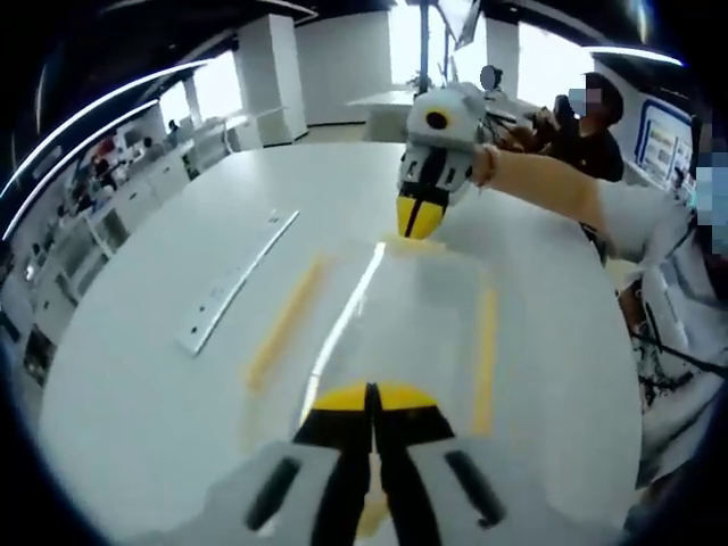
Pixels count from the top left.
the camera and point (220, 282) more than 20 centimeters apart?

yes

the camera and the long flat power strip @ (237, 282) more than 10 centimeters apart?

yes

the camera and the storage box @ (387, 330) more than 50 centimeters apart?

no

